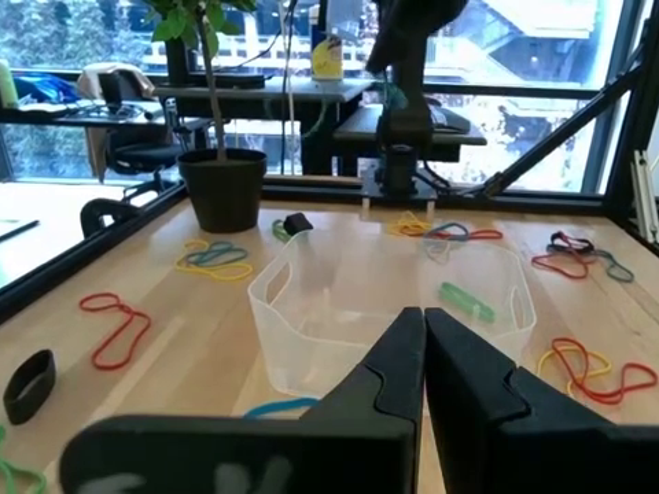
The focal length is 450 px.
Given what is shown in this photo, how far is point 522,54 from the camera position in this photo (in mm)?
2648

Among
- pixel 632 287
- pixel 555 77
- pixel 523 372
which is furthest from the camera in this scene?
pixel 555 77

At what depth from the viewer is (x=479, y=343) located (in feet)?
0.267

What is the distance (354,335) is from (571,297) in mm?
247

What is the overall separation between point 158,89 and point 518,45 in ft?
7.661

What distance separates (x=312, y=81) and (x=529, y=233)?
0.908m

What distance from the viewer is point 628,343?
37.8cm

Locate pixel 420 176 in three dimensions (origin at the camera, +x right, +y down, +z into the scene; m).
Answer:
(0.159, -0.122, 0.761)

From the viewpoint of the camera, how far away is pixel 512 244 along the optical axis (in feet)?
1.924

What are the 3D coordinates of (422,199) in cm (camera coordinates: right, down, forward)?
(15.2, -7.7, 71.3)

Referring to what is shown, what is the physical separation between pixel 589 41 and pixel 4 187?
176.37 inches

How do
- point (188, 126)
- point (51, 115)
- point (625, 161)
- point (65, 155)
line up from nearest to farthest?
point (625, 161) < point (188, 126) < point (51, 115) < point (65, 155)

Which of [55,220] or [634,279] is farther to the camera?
[55,220]

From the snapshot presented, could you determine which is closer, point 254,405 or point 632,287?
point 254,405

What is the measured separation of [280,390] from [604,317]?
32.3cm

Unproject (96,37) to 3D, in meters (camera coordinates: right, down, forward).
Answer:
(-1.554, -1.407, 3.132)

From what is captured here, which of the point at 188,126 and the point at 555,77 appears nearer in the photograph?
the point at 188,126

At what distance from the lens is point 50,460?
0.925 ft

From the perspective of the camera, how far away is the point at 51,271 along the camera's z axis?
1.587ft

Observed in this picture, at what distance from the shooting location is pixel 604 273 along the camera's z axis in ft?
1.657

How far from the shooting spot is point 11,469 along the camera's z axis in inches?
10.89

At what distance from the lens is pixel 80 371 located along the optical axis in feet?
1.177

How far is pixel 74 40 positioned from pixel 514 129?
117.41 inches
